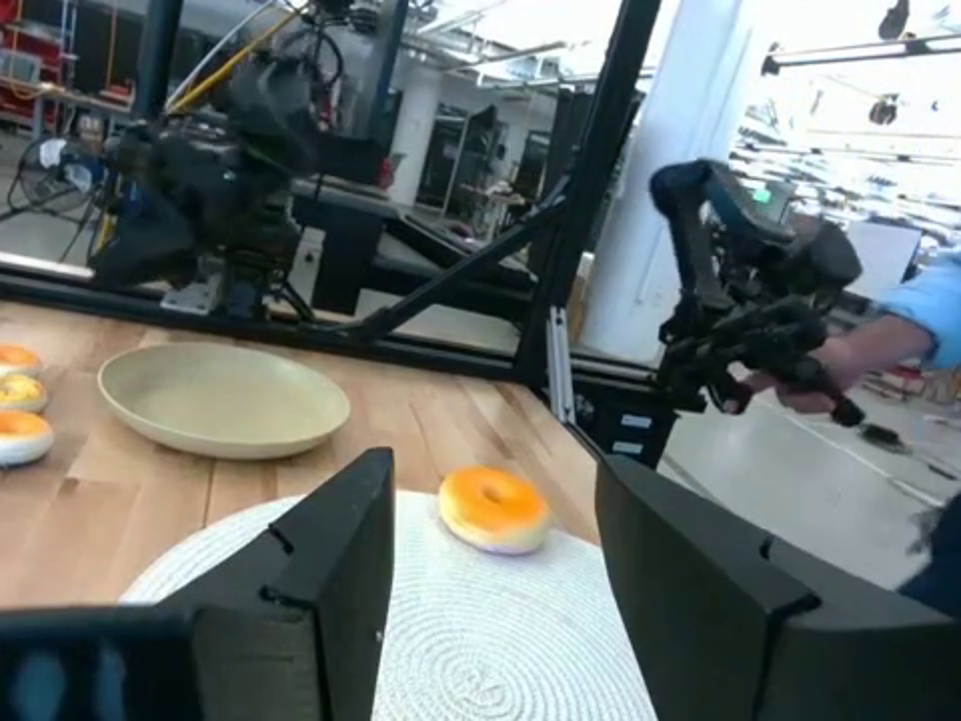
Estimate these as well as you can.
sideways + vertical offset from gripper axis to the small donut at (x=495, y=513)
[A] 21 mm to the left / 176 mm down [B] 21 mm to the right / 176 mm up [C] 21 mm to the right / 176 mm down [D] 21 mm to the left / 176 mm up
[C] 21 mm to the right / 176 mm down
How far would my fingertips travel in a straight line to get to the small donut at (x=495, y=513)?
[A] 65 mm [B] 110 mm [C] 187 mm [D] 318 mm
[D] 318 mm
